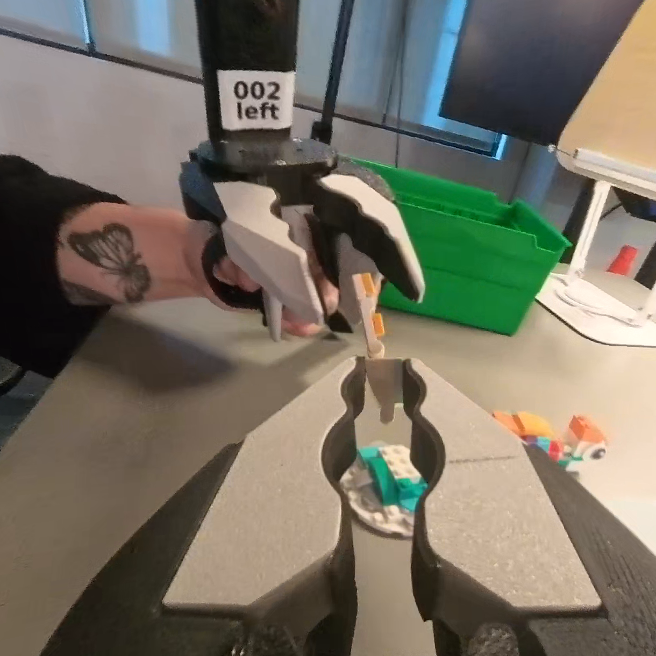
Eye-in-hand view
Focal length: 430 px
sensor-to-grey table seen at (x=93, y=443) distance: 9 in.
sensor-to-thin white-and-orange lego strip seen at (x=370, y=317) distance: 6 in.
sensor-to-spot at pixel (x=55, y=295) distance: 13 in.
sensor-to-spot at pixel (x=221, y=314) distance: 15 in.
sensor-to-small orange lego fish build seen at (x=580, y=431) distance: 10 in.
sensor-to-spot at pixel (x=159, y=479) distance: 8 in.
